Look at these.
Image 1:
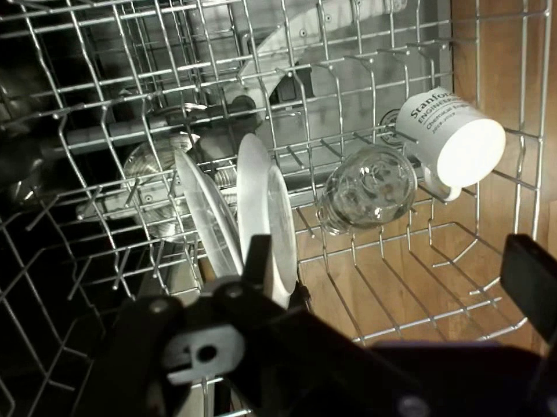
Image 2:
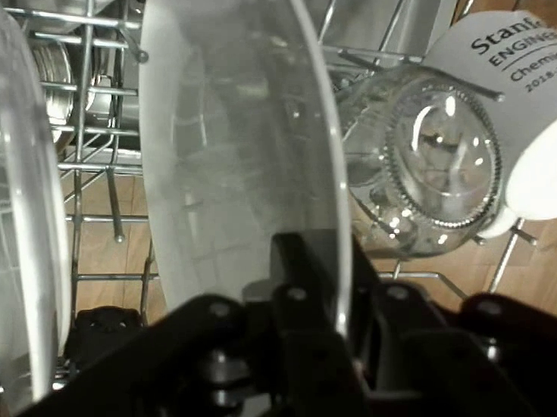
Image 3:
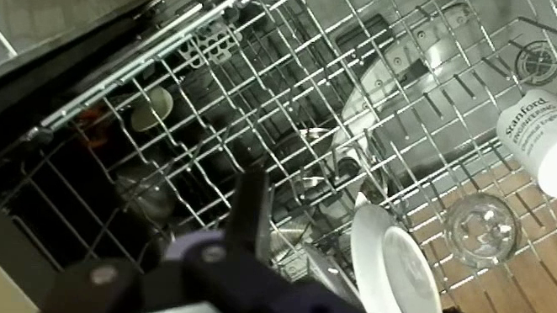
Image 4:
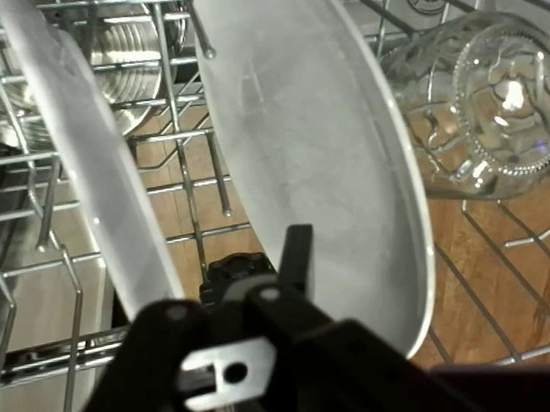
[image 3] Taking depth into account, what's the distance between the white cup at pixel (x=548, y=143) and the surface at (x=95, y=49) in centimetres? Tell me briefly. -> 58cm or so.
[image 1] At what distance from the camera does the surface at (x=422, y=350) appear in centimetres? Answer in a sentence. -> It's 9cm away.
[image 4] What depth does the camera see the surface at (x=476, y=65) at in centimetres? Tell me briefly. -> Depth: 19cm.
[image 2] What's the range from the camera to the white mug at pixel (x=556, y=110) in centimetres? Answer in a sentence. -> The white mug at pixel (x=556, y=110) sits about 27cm away.
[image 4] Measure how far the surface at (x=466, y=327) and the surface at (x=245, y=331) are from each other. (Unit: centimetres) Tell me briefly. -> Just about 145cm.
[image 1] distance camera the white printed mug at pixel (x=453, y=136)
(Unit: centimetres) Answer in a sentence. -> The depth is 41cm.
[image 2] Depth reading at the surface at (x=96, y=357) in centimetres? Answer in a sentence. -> That's 35cm.
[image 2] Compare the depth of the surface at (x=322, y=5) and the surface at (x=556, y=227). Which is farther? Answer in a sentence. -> I think the surface at (x=556, y=227).
